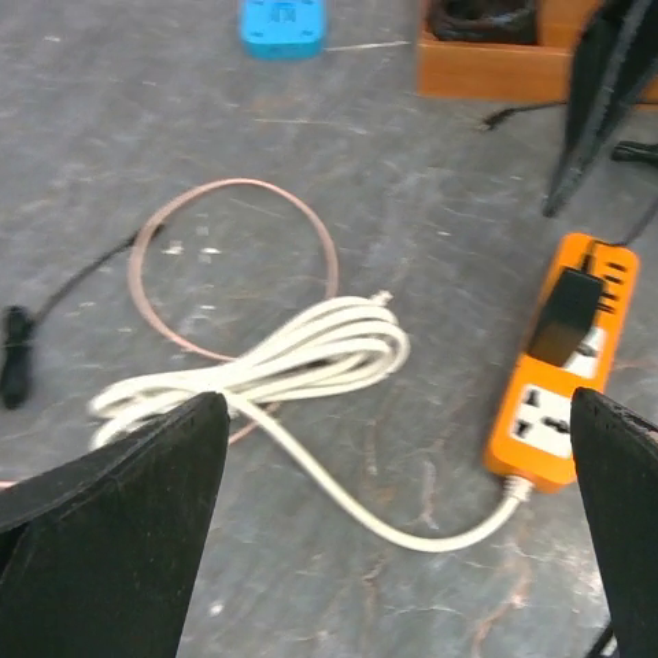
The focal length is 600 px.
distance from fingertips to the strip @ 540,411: 20 cm
